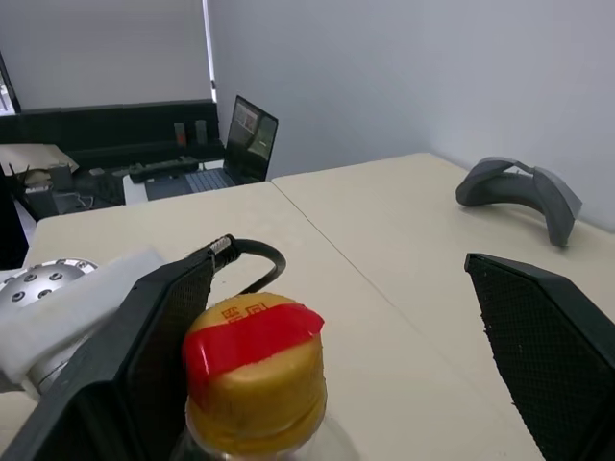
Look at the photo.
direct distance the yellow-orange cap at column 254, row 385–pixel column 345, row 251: 43.6 cm.
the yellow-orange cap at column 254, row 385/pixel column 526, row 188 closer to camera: The yellow-orange cap at column 254, row 385.
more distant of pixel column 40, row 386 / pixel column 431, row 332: Pixel column 431, row 332.
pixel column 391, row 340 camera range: 36.8 cm.
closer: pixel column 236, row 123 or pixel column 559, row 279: Pixel column 559, row 279.
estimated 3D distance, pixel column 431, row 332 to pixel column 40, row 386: 33.2 cm.
